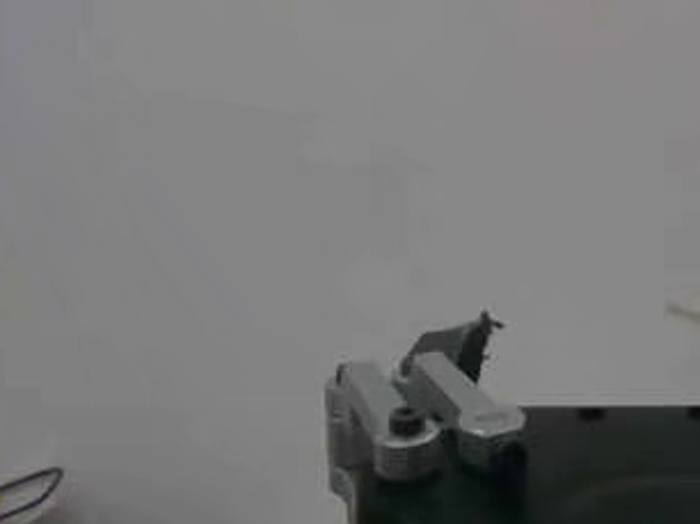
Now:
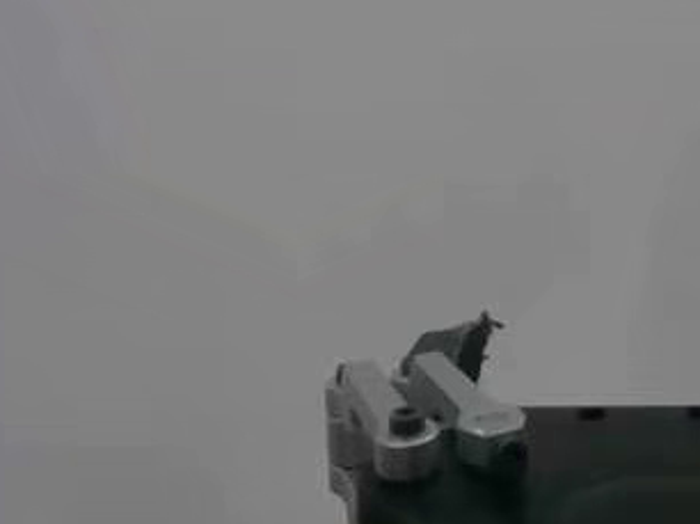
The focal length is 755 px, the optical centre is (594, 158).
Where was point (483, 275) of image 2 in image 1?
[463, 196]
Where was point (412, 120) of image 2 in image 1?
[388, 47]
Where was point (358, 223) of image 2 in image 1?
[338, 149]
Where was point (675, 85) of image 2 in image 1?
[645, 8]
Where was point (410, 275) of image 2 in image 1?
[392, 198]
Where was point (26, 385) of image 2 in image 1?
[22, 315]
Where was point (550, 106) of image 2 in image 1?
[522, 30]
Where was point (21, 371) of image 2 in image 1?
[17, 302]
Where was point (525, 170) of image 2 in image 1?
[500, 94]
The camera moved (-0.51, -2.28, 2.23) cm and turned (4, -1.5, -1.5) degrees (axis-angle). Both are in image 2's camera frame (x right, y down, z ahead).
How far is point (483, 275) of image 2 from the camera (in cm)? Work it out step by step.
In image 1: (463, 196)
Lens distortion: small
With the camera's turn undone = (463, 196) rotated by (-4, 1.5, 1.5) degrees = (481, 246)
Shift in y = 246 - 275 = -29 px
Pixels from centre = 246 - 158 = 88 px
Depth = (focal length × move down - pixels from centre × move ahead) / shift = (755 × (-2.28) - 88 × 2.23) / (-29) = (-1721.4 - 196.24) / (-29) = -1917.64 / (-29) = 66.1 cm
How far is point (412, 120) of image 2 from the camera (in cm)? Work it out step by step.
In image 1: (388, 47)
Lens distortion: small
With the camera's turn undone = (388, 47) rotated by (-4, 1.5, 1.5) degrees = (413, 96)
Shift in y = 96 - 120 = -24 px
Pixels from centre = 96 - 158 = -62 px
Depth = (focal length × move down - pixels from centre × move ahead) / shift = (755 × (-2.28) - (-62) × 2.23) / (-24) = (-1721.4 - (-138.26)) / (-24) = -1583.14 / (-24) = 66.0 cm
